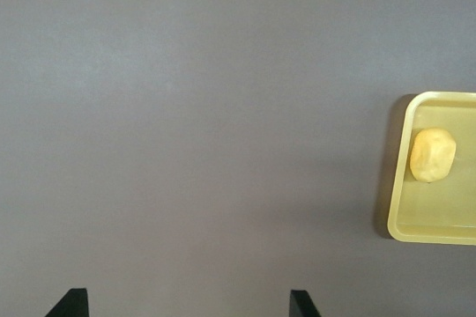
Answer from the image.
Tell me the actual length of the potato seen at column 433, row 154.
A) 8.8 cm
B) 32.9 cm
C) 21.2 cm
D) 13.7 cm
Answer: A
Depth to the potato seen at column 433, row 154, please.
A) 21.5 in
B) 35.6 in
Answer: A
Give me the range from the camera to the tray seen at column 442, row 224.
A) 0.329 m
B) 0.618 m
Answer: B
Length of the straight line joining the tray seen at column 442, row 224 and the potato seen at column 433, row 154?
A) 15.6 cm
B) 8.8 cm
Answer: A
